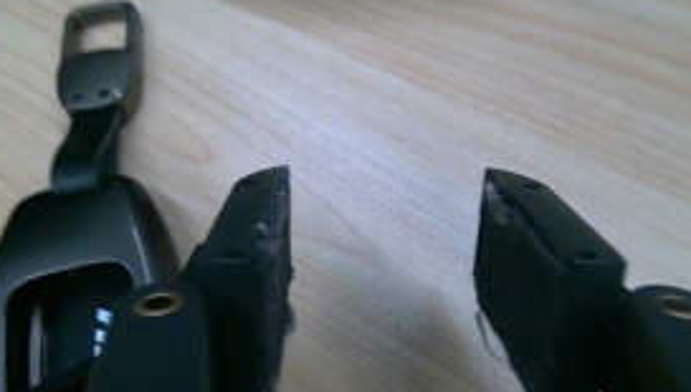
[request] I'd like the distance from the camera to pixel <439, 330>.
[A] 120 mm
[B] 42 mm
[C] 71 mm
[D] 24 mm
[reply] [A] 120 mm
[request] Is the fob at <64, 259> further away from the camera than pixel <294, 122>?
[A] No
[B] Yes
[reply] [A] No
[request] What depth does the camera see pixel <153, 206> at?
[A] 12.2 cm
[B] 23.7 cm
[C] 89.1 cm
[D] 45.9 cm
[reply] [A] 12.2 cm
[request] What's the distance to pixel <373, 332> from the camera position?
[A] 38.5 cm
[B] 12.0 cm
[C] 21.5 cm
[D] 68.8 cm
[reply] [B] 12.0 cm
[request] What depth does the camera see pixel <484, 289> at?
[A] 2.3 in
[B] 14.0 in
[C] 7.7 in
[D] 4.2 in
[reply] [D] 4.2 in
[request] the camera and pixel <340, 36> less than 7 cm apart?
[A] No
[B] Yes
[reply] [A] No
